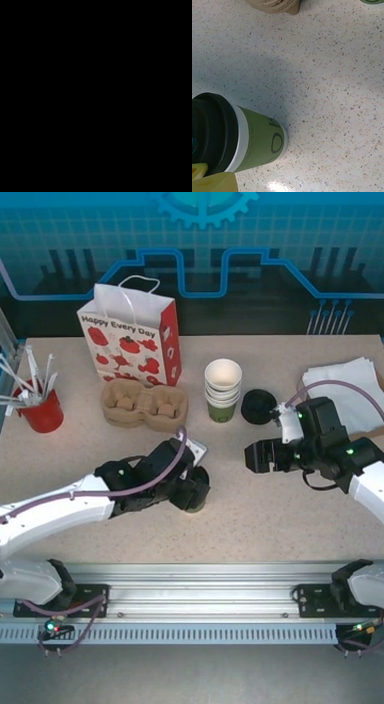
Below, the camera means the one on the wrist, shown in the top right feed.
the takeout coffee located at (245, 142) ahead of fingertips along the gripper's axis (millimetres) = 97
sideways move to the takeout coffee located at (245, 142) (millimetres) = 69 left
